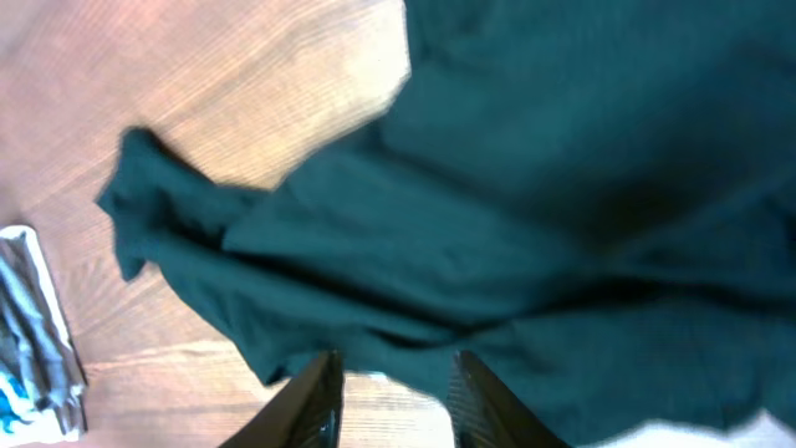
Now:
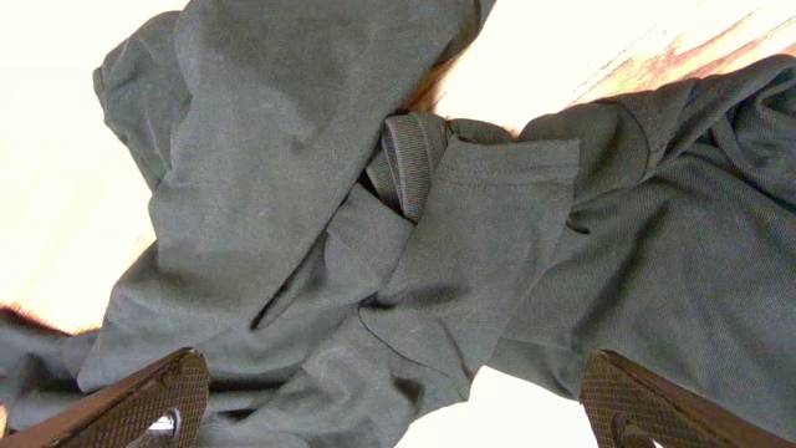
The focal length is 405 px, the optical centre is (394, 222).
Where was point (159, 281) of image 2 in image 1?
[404, 166]
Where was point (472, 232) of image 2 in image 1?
out of view
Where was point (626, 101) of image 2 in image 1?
out of view
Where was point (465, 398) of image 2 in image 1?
[722, 433]
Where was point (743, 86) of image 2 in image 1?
out of view
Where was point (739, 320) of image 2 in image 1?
out of view
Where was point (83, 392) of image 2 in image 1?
[220, 250]
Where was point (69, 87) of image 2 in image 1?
out of view
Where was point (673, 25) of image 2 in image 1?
out of view
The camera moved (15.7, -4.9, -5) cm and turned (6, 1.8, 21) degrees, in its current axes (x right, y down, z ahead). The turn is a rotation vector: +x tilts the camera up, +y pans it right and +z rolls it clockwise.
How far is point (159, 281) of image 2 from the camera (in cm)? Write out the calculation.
Match in image 1: (404, 166)
Lens distortion: small
Corrected for the turn = (404, 166) rotated by (-6, -1.8, -21) degrees = (379, 210)
Disparity in x = 379 - 159 = 220 px
Pixels from centre = 379 - 394 = -15 px
Depth = (focal length * move right - pixels from centre * move ahead) / disparity = (405 * 15.7 - (-15) * (-5)) / 220 = (6358.5 - 75) / 220 = 6283.5 / 220 = 28.6 cm
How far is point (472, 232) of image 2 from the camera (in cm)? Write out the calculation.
Match in image 1: out of view, so can't triangulate
Depth by eye ≈ 18.2 cm
